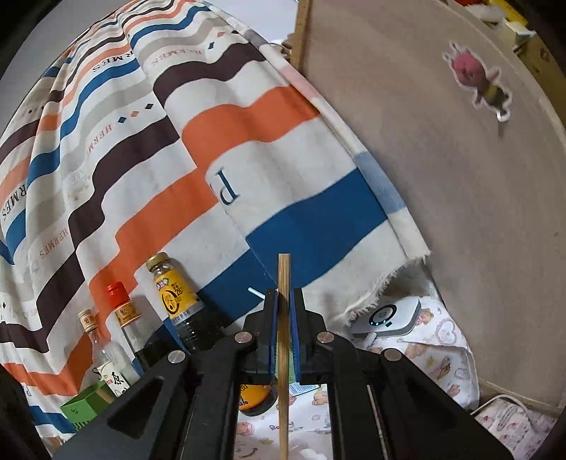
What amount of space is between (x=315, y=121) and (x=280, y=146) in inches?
2.06

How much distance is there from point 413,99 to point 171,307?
0.315 metres

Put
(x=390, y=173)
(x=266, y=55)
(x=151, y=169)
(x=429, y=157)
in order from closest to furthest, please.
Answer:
1. (x=429, y=157)
2. (x=390, y=173)
3. (x=266, y=55)
4. (x=151, y=169)

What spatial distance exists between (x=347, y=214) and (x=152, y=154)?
28.7 cm

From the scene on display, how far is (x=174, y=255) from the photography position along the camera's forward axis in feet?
0.862

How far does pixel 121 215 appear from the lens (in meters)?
0.246

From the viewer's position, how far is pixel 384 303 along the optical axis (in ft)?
0.912

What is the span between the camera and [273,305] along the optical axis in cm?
10.7

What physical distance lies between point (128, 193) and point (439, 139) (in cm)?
36.2

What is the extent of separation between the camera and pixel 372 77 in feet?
0.437

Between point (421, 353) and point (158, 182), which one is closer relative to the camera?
point (421, 353)

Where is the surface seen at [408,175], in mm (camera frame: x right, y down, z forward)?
(113, -57, 168)

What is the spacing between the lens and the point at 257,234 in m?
0.188

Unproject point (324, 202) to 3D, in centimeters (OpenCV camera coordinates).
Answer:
(4.1, -3.6, 21.2)

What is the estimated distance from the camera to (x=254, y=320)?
3.90 inches

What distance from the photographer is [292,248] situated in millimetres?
181
